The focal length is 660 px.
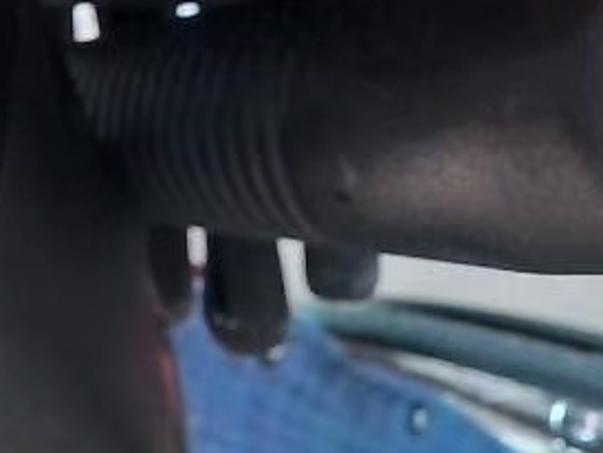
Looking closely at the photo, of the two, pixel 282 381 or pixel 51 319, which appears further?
pixel 282 381

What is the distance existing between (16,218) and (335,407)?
32.4cm

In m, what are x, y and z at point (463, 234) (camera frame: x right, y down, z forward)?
(0.018, 0.001, 0.085)

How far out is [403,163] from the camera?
0.078 m

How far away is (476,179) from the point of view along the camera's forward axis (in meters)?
0.080

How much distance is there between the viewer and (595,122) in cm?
7.8

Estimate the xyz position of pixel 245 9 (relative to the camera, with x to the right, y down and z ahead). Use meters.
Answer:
(-0.007, -0.025, 0.077)

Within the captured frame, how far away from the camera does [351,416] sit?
37.6 centimetres

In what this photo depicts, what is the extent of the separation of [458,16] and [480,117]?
0.012m

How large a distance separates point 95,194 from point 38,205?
1.0 cm

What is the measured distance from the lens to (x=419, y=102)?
0.236 ft

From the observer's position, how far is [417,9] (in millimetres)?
70

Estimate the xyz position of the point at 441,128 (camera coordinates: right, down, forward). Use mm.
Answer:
(14, -11, 76)

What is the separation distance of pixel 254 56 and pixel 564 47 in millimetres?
31

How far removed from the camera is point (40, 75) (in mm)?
66

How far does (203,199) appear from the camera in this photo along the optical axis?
0.261 feet

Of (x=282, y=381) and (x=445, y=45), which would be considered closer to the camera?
(x=445, y=45)

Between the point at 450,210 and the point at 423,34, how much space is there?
22mm

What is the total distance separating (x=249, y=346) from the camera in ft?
0.489
